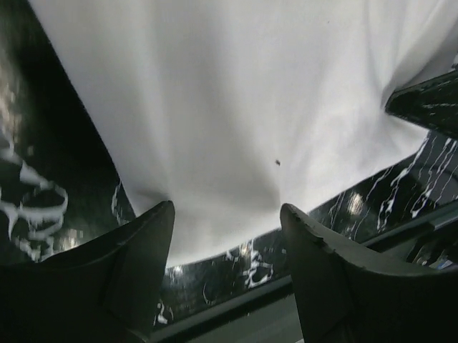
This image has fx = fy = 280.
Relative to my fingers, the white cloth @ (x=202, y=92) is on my left.
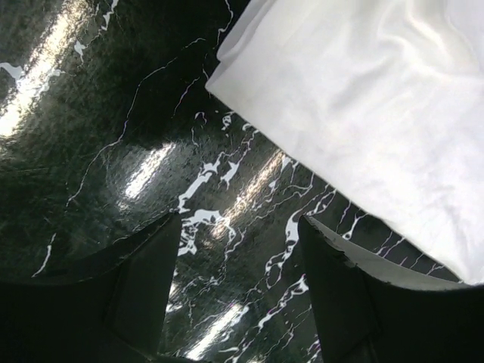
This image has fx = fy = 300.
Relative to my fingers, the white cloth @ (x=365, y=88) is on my right.
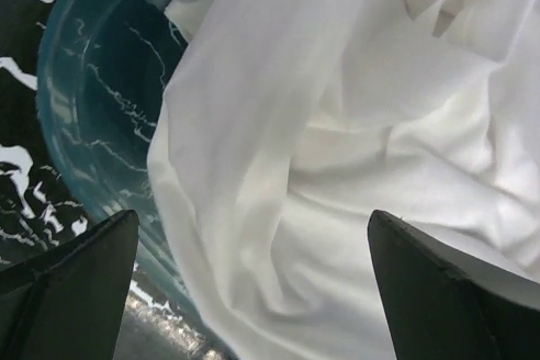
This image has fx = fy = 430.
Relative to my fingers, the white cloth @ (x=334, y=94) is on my right.
